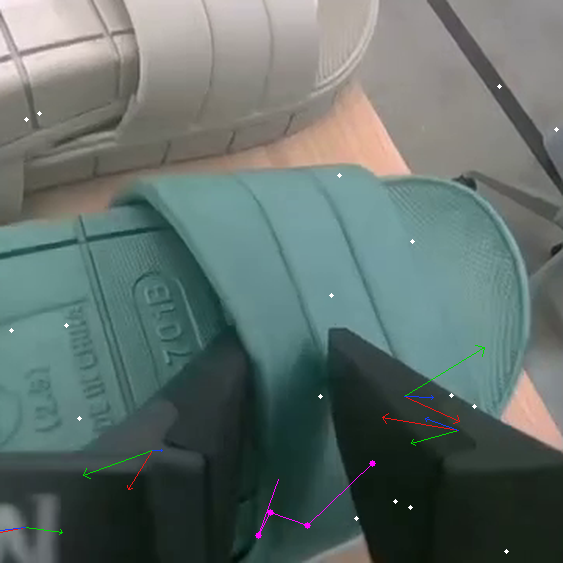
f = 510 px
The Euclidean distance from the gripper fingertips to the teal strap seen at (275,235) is 3cm.
